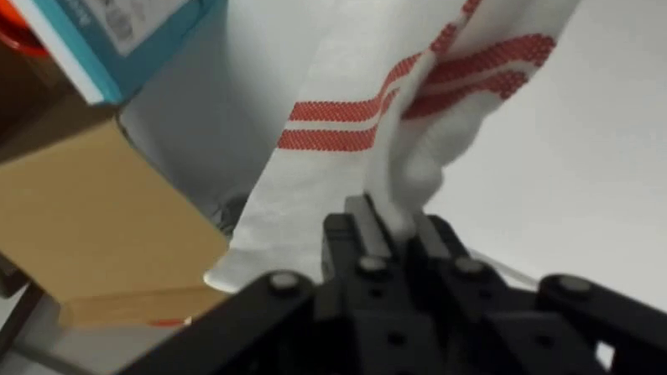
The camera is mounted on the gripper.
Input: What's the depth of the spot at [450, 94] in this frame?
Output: Approx. 16.9 cm
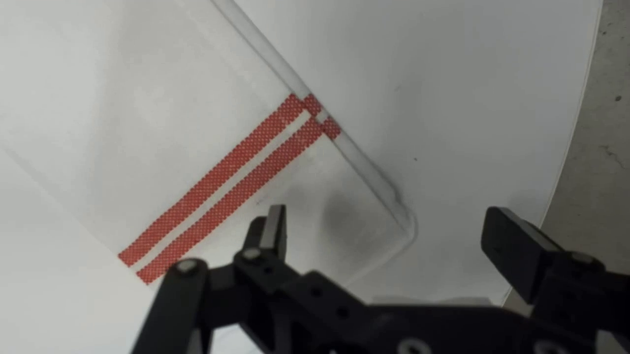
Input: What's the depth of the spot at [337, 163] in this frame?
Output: Approx. 18.6 cm
